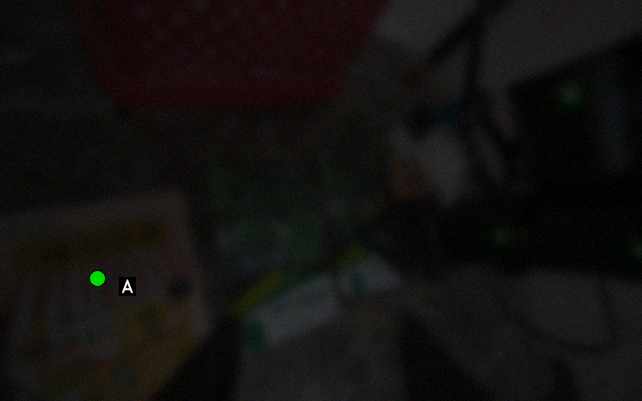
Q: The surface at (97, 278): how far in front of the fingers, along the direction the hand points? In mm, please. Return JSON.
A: {"value_mm": 60}
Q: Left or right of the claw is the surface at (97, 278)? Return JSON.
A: {"value": "left"}
